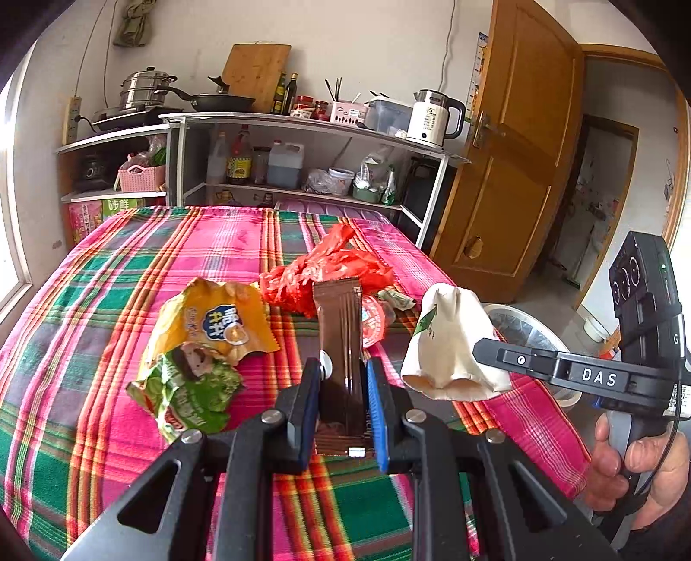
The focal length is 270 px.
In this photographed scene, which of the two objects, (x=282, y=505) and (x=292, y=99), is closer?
(x=282, y=505)

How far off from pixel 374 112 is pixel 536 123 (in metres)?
0.841

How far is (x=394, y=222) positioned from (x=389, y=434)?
141.7cm

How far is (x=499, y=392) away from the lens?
0.159m

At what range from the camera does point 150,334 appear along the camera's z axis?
183 millimetres

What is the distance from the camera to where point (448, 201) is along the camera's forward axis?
42.96 inches

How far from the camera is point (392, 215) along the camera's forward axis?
1.344 m

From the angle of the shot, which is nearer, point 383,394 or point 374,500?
point 383,394

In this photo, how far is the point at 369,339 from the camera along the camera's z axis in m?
0.220

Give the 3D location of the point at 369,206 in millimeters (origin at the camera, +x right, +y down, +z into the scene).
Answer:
(139, -453, 1285)

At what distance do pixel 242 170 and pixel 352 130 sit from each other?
57.2cm

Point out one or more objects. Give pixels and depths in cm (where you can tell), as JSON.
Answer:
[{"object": "green snack bag", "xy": [190, 389], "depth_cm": 13.3}, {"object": "red plastic bag", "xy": [333, 276]}, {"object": "red-lidded cup", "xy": [374, 322], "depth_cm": 21.7}, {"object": "yellow snack bag", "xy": [216, 322], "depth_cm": 19.9}, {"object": "brown wrapper", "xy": [339, 341], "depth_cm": 11.9}, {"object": "wooden door", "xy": [514, 164], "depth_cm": 97.2}]

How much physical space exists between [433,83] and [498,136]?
503mm

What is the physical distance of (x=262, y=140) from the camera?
3.528ft

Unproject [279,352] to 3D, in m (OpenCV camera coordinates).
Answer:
(-0.050, 0.045, 0.206)

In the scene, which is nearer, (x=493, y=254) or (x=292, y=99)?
(x=292, y=99)

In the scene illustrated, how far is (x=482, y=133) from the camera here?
2.877 ft

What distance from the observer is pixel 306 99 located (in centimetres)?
100.3
